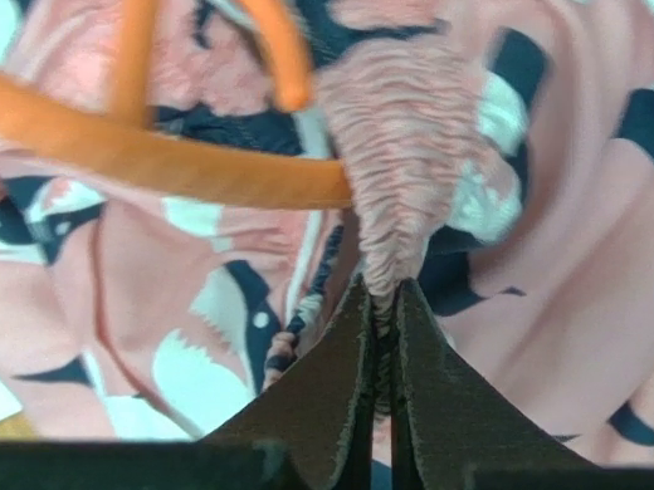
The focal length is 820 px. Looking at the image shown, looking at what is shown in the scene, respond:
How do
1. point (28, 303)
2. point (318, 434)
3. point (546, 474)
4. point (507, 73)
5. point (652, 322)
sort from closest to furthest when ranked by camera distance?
1. point (546, 474)
2. point (318, 434)
3. point (507, 73)
4. point (652, 322)
5. point (28, 303)

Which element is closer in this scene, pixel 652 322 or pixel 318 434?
pixel 318 434

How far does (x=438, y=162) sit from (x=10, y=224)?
20.0 centimetres

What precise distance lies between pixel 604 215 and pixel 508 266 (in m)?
0.028

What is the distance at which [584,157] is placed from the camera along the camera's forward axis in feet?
0.624

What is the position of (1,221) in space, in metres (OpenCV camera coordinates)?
(-0.111, -0.009, 0.290)

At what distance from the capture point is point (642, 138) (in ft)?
0.632

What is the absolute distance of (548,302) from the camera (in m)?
0.212

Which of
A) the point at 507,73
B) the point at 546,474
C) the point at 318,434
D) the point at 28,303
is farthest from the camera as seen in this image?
the point at 28,303

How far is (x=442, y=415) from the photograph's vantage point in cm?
8.7

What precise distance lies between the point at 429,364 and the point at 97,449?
0.070 meters

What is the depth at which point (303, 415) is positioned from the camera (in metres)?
0.088

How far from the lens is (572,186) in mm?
192

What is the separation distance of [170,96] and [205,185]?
9.1cm

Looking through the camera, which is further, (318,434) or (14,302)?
(14,302)

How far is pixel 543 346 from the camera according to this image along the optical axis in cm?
21.8

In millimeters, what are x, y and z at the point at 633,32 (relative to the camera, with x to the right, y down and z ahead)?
(72, -50, 183)

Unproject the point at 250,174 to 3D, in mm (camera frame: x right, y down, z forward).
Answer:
(-12, -12, 137)

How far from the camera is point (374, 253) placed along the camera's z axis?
5.17 inches

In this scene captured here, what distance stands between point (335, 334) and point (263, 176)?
36 mm

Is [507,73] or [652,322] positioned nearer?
[507,73]

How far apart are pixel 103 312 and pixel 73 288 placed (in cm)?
1.3

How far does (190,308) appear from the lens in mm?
244
